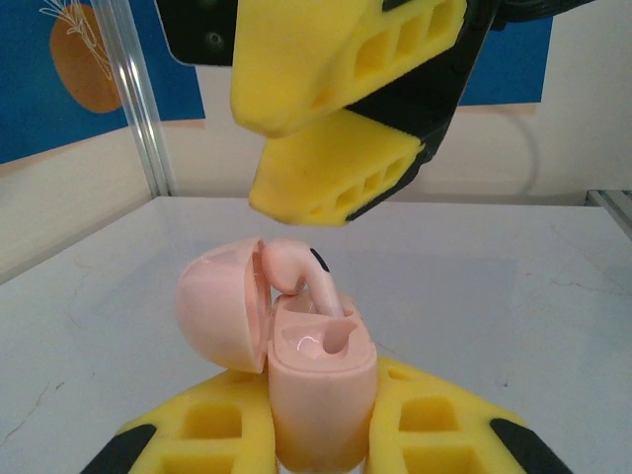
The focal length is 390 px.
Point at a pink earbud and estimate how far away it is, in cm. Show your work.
Pixel: (290, 264)
Edge pixels: (262, 251), (335, 291)
Size in pixels = sqrt((335 - 262)^2 + (291 - 251)^2) = 83 px
Real size: about 1.9 cm
Distance from the camera = focal length * real size / size in pixels = 390 * 1.9 / 83 = 8.9 cm
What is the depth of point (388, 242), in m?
0.469
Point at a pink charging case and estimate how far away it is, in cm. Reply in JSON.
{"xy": [224, 301], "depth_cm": 6.6}
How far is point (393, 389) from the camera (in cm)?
7.1
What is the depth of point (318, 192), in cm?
11.7
